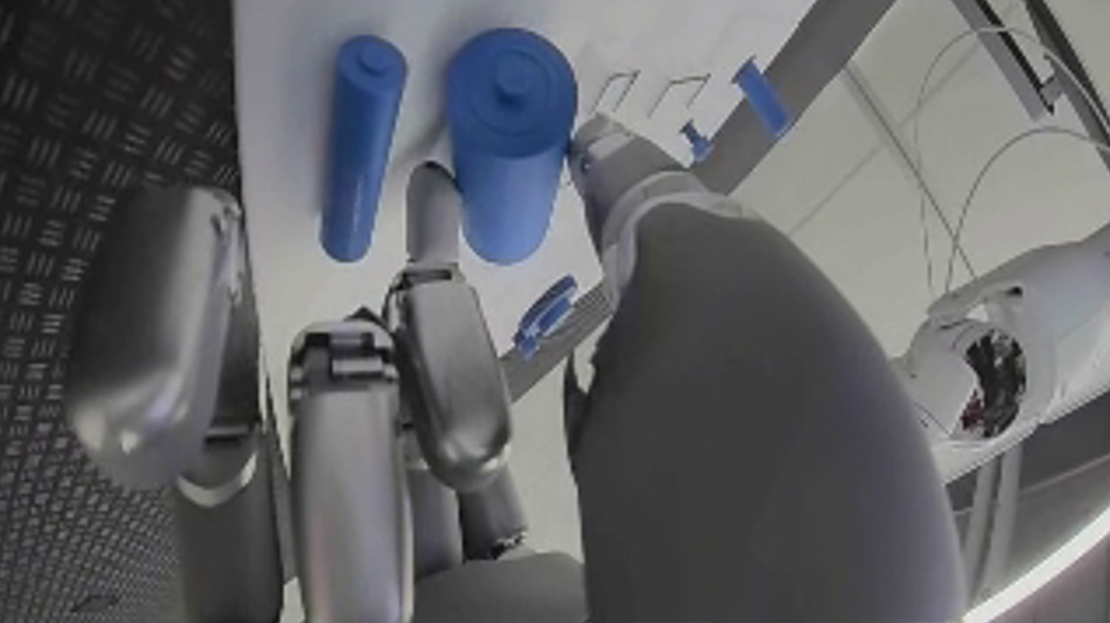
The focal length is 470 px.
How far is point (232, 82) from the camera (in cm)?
7.9
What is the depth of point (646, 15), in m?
0.162
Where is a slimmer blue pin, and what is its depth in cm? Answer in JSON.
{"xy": [362, 141], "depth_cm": 8.9}
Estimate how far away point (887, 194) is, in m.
1.404
